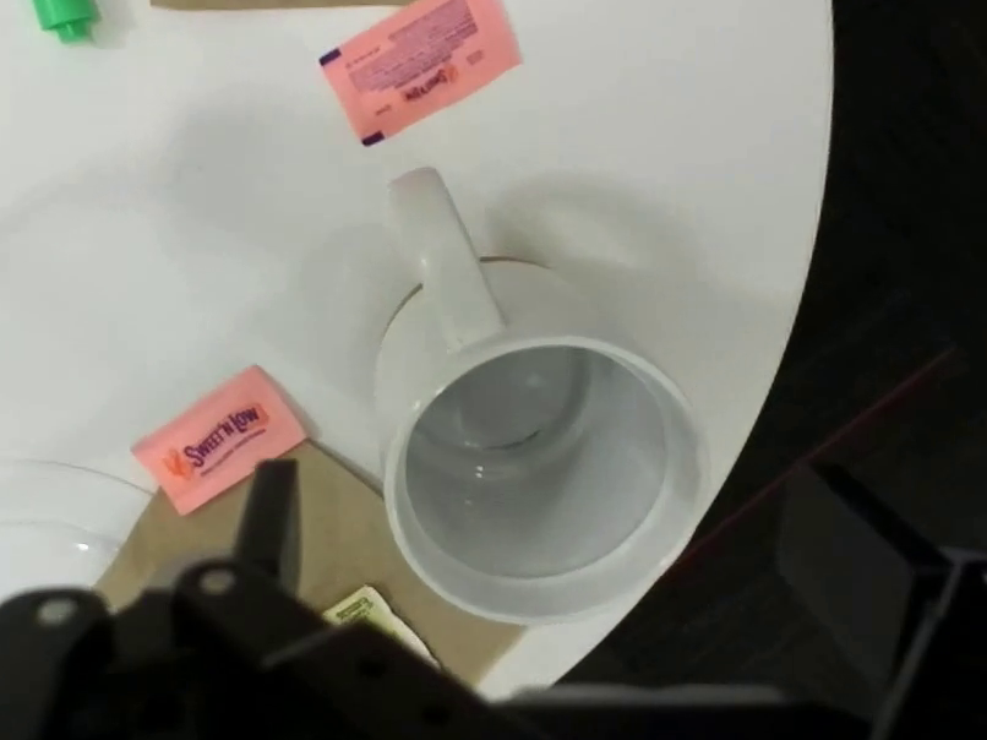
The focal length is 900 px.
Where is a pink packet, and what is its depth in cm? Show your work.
Pixel: (436, 50)
Edge pixels: (342, 105), (504, 12)
Apparent size = sqrt((504 - 342)**2 + (105 - 12)**2) = 187 px
Real size ~ 6.3 cm
Depth = focal length * real size / apparent size = 900 * 6.3 / 187 = 30.3 cm
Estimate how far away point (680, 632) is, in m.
1.27
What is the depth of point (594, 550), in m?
0.28
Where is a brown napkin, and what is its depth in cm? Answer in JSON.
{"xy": [354, 559], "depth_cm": 37.8}
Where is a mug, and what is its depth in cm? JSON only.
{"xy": [544, 449], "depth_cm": 33.6}
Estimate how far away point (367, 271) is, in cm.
33.5
